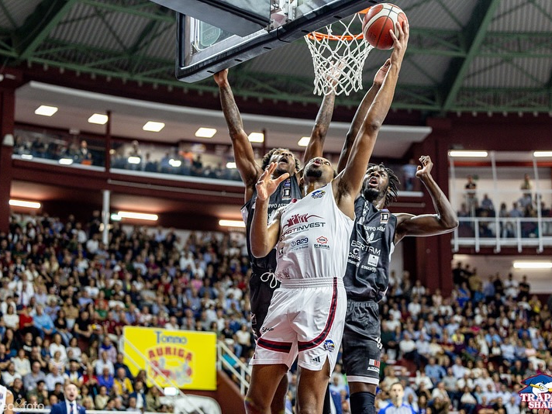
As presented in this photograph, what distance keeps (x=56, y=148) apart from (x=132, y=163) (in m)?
2.81

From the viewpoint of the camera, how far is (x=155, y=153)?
94.2ft

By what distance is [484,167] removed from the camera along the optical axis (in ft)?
110

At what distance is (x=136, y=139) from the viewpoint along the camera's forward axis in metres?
31.9

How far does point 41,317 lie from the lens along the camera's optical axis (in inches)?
739

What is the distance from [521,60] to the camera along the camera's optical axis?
30119 millimetres

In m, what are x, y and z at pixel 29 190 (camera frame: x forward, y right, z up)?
(28.30, -8.67, 0.59)

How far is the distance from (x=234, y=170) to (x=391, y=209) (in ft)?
19.8

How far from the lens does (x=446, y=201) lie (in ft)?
25.5

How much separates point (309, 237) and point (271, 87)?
23.9 metres

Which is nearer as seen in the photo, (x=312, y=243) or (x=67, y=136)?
(x=312, y=243)

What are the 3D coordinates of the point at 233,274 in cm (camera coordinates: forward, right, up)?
(2672, -140, -222)

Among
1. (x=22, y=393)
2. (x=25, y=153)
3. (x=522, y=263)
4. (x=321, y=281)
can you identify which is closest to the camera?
(x=321, y=281)

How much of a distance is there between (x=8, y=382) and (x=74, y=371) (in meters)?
1.34

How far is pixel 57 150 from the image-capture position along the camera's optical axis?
2649cm

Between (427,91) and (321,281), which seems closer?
(321,281)

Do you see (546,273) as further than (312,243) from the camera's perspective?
Yes

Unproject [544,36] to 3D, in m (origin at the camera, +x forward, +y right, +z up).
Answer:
(28.31, 9.38, 5.97)

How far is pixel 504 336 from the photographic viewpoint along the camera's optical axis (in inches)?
1004

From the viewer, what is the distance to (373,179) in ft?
26.5

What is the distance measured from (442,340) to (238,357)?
273 inches

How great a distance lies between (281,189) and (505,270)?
26825mm

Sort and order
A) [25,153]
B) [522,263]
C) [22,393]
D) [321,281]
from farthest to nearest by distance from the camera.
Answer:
1. [522,263]
2. [25,153]
3. [22,393]
4. [321,281]
